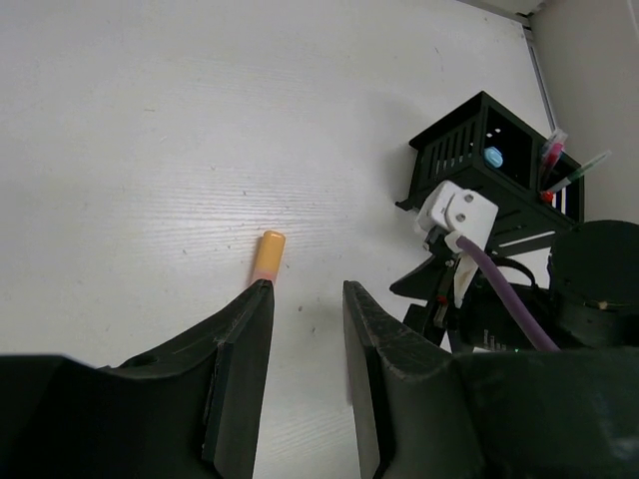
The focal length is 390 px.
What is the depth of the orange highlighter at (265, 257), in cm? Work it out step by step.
Real size ≈ 2.4 cm
Opposite edges: (256, 255), (279, 261)
Apparent size = √((279 − 256)² + (261 − 255)²) = 24 px
Depth = focal length × real size / apparent size = 390 × 2.4 / 24 = 39.0 cm
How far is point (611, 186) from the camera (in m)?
0.701
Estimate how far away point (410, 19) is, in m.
0.601
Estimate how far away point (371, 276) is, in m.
0.463
